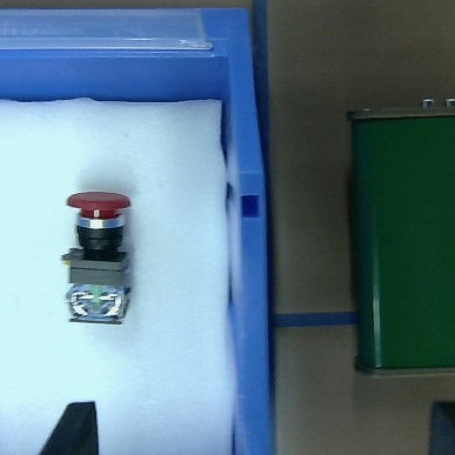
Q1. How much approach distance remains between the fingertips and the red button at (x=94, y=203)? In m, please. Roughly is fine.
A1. roughly 0.17 meters

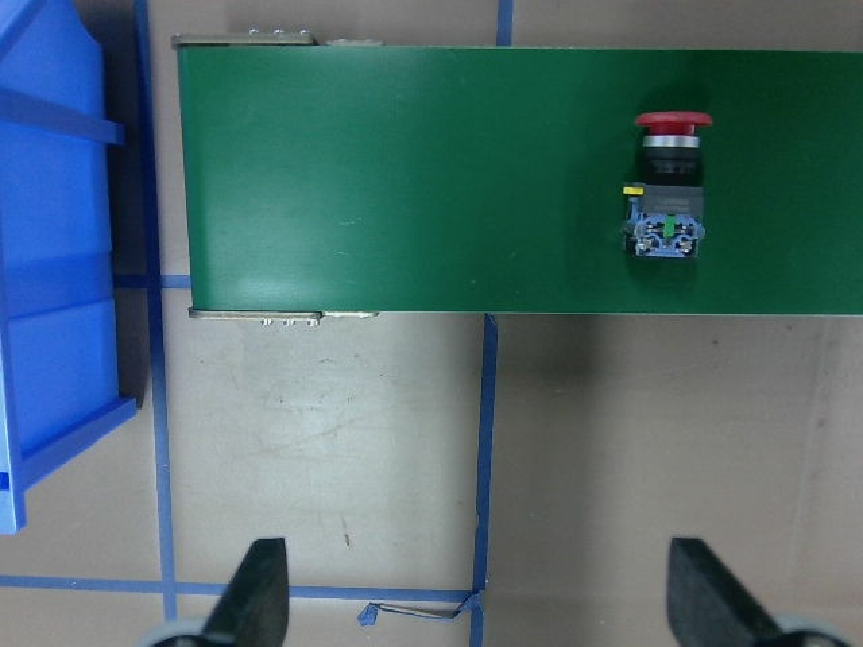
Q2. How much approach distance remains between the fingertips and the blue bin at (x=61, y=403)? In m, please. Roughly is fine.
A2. roughly 0.22 meters

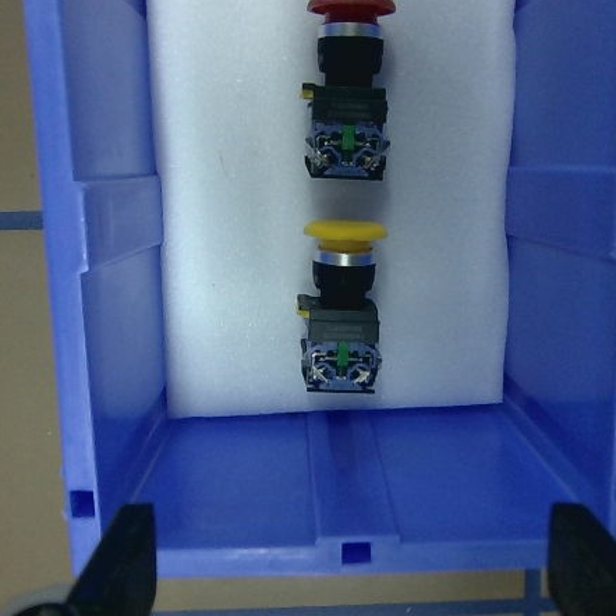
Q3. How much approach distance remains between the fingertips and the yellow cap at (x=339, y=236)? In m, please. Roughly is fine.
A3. roughly 0.13 meters

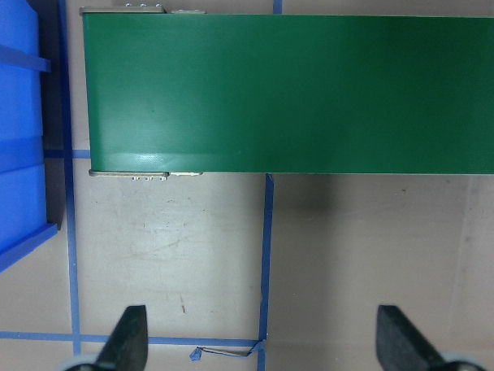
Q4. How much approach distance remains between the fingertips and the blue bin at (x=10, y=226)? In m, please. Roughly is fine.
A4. roughly 0.22 meters

